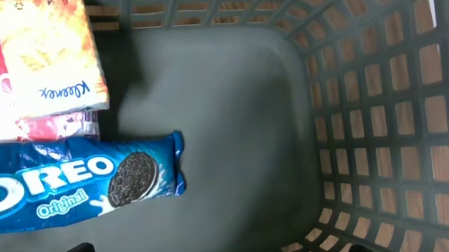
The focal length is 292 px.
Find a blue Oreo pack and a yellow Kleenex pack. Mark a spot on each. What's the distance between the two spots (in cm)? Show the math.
Blue Oreo pack: at (56, 185), depth ≈ 19.2 cm
Yellow Kleenex pack: at (47, 53), depth ≈ 17.3 cm
Difference across the image ≈ 8.1 cm
Depth difference = 19.2 - 17.3 = 1.9 cm
Total distance = √(difference across the image² + depth difference²) = √(8.1² + 1.9²) = 8.3 cm
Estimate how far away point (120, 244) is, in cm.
26.6
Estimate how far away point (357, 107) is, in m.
0.265
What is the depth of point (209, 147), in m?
0.291
